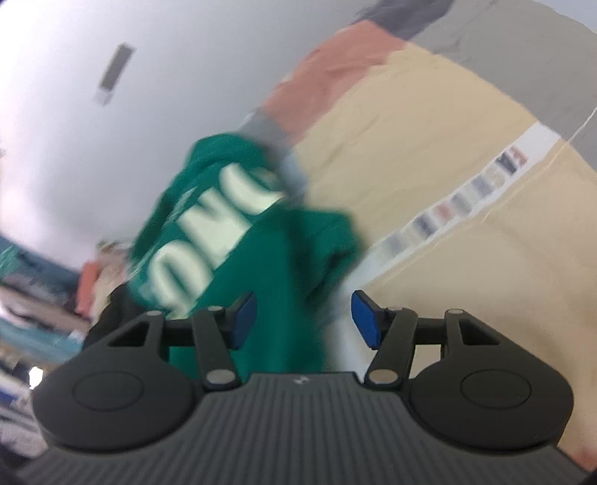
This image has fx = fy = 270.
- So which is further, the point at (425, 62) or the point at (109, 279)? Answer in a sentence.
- Ranking the point at (425, 62) and the point at (109, 279) by depth, the farther comes out as the point at (109, 279).
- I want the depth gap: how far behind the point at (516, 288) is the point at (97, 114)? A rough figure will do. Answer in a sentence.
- The depth offset of the point at (97, 114) relative to the point at (516, 288) is 1.03 m.
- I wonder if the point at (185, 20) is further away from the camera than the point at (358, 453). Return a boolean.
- true
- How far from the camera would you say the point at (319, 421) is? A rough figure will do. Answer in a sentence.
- The camera sees the point at (319, 421) at a depth of 0.04 m.
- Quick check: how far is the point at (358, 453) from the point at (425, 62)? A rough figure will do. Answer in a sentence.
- The Euclidean distance from the point at (358, 453) to the point at (425, 62) measures 0.36 m.
